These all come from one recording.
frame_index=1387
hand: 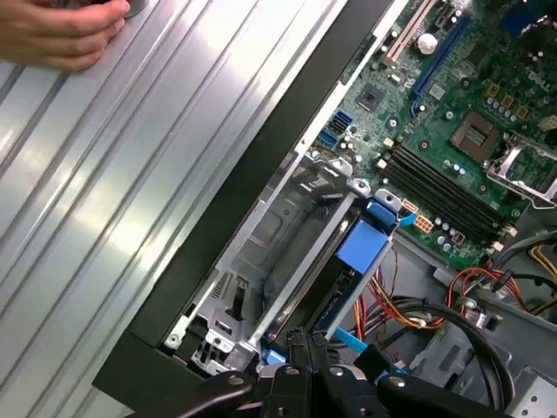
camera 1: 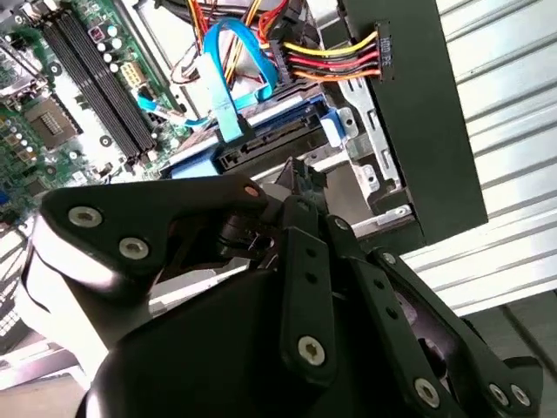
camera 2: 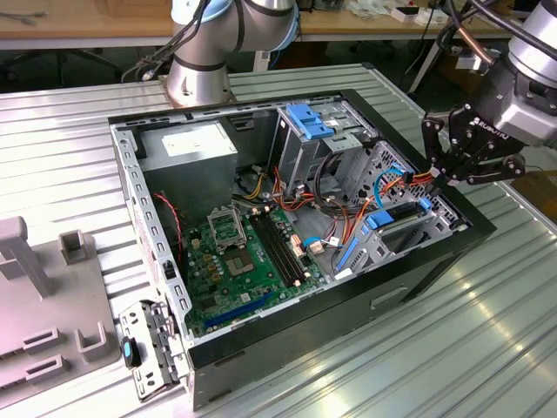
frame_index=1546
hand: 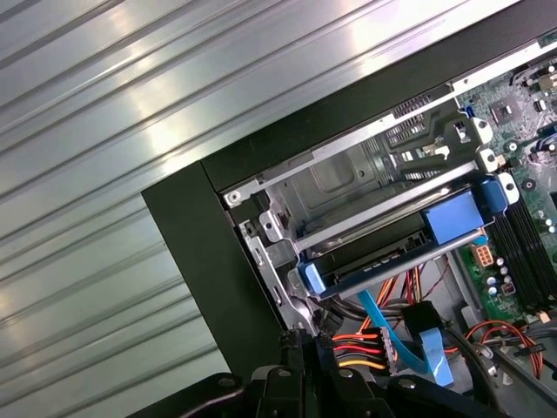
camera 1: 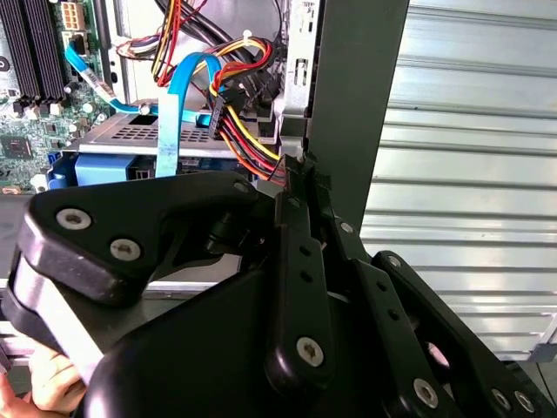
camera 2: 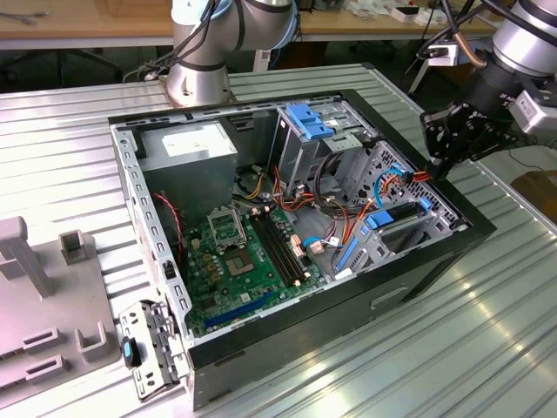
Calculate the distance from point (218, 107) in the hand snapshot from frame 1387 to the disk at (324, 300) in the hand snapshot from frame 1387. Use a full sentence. Taking depth into account, point (218, 107) in the hand snapshot from frame 1387 and the disk at (324, 300) in the hand snapshot from frame 1387 are 230 mm apart.
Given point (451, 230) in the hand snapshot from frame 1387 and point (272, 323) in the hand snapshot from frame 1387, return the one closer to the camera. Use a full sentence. The nearer to the camera, of point (451, 230) in the hand snapshot from frame 1387 and point (272, 323) in the hand snapshot from frame 1387, is point (272, 323) in the hand snapshot from frame 1387.
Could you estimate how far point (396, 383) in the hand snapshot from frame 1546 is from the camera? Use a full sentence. From the lens, point (396, 383) in the hand snapshot from frame 1546 is about 104 mm away.
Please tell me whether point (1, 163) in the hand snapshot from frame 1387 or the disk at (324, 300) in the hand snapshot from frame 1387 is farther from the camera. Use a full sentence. Checking point (1, 163) in the hand snapshot from frame 1387 against the disk at (324, 300) in the hand snapshot from frame 1387, the farther from the camera turns out to be point (1, 163) in the hand snapshot from frame 1387.
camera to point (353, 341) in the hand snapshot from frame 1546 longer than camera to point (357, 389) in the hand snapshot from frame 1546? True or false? true
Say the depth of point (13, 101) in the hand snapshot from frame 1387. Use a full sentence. Point (13, 101) in the hand snapshot from frame 1387 appears at a camera distance of 334 mm.
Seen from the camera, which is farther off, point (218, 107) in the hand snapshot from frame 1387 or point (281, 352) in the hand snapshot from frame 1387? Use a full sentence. Looking at point (218, 107) in the hand snapshot from frame 1387 and point (281, 352) in the hand snapshot from frame 1387, the one further back is point (218, 107) in the hand snapshot from frame 1387.
